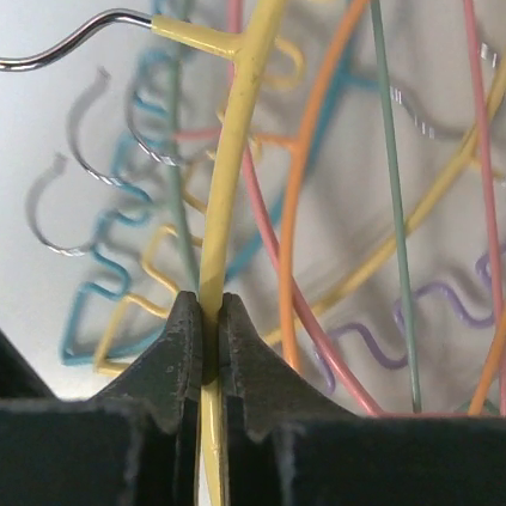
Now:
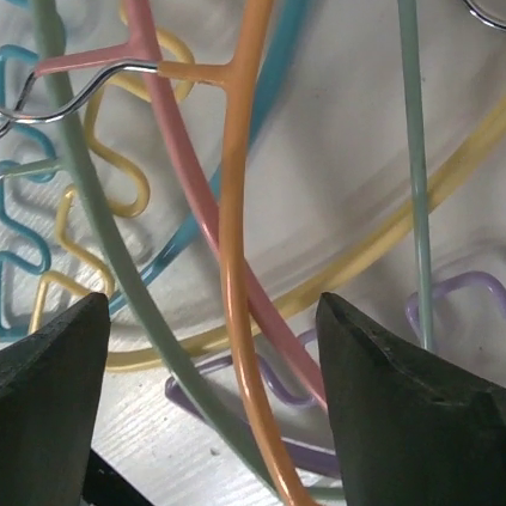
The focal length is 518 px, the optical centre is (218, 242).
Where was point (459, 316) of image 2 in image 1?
[427, 317]
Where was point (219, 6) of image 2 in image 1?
[275, 116]
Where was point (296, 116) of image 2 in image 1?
[319, 182]
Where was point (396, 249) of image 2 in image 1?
[383, 269]
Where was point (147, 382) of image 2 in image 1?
hidden
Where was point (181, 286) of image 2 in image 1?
hidden
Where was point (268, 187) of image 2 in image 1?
[299, 229]
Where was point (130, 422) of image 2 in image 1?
hidden
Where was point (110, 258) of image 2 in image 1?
[190, 271]
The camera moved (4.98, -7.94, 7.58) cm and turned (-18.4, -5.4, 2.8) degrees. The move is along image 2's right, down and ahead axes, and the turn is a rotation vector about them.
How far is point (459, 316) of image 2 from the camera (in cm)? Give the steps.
Same point in image 1: (427, 317)
Lens distortion: small
With the camera's turn undone = (427, 317) rotated by (18.4, 5.4, -2.8) degrees = (488, 136)
Parallax in y = 136 - 316 = -180 px
Pixels from centre = 136 - 242 = -106 px
Depth = (focal length · move down - pixels from centre · move ahead) / parallax = (518 · (-7.94) - (-106) · 7.58) / (-180) = (-4112.92 - (-803.48)) / (-180) = -3309.44 / (-180) = 18.4 cm
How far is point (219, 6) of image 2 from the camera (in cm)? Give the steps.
Same point in image 1: (275, 116)
Lens distortion: small
With the camera's turn undone = (275, 116) rotated by (18.4, 5.4, -2.8) degrees = (326, -91)
Parallax in x = 326 - 219 = 107 px
Pixels from centre = 326 - 218 = 108 px
Depth = (focal length · move right - pixels from centre · move ahead) / parallax = (518 · 4.98 - 108 · 7.58) / 107 = (2579.64 - 818.64) / 107 = 1761 / 107 = 16.5 cm
